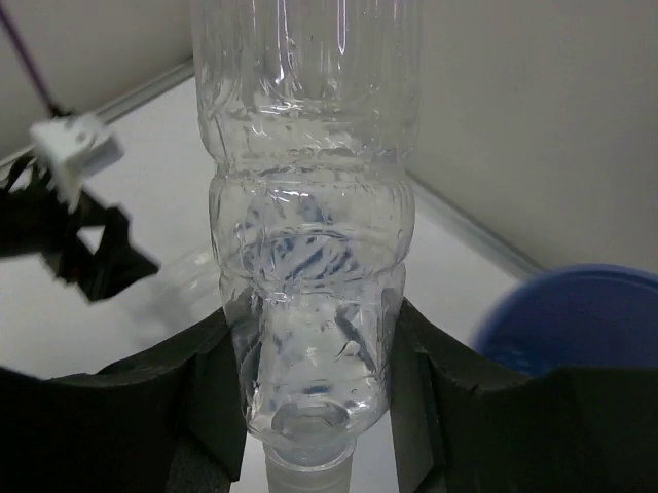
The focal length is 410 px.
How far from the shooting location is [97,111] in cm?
69.2

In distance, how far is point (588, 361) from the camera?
0.372m

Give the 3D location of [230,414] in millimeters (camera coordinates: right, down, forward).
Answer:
(-27, 43, 101)

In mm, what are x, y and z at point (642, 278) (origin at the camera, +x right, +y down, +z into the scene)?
(215, 25, 282)

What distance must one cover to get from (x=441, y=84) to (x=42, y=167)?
1.523ft

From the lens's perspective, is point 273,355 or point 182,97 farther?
point 182,97

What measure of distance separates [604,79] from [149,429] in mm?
487

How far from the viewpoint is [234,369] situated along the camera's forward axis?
0.104 m

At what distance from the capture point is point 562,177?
503 mm

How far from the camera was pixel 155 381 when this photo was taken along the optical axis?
0.206 feet

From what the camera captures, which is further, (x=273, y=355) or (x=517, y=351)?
(x=517, y=351)

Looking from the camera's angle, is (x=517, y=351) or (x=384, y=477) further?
(x=384, y=477)

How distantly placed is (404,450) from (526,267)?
563 mm

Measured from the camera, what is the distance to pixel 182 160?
2.133ft

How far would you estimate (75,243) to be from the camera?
347 mm

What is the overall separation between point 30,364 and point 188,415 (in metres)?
0.553

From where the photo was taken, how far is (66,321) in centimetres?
51.3
